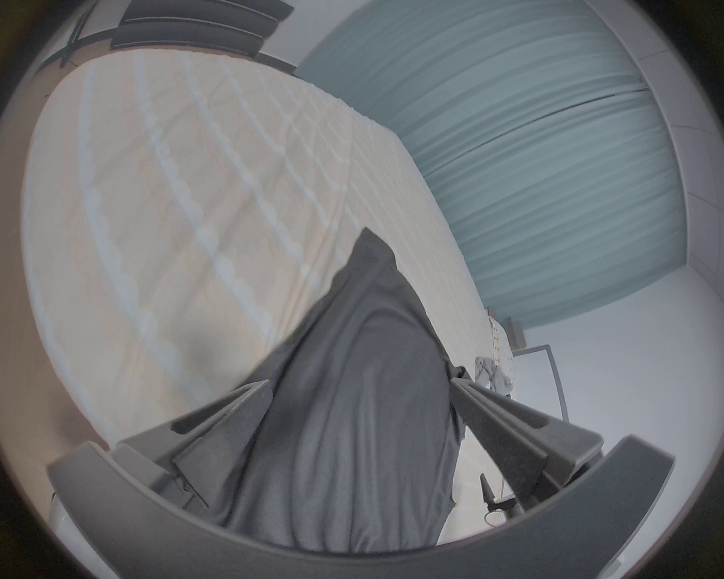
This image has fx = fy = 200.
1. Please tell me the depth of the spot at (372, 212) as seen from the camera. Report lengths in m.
Approximately 0.365 metres
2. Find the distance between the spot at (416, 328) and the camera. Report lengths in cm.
Approximately 35.0 centimetres
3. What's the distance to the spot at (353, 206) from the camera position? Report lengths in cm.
Approximately 31.9 centimetres
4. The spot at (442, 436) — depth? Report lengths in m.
Approximately 0.325 metres
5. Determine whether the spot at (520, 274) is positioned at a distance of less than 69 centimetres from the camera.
No
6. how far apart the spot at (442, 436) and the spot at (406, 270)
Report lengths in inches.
Approximately 14.1 inches
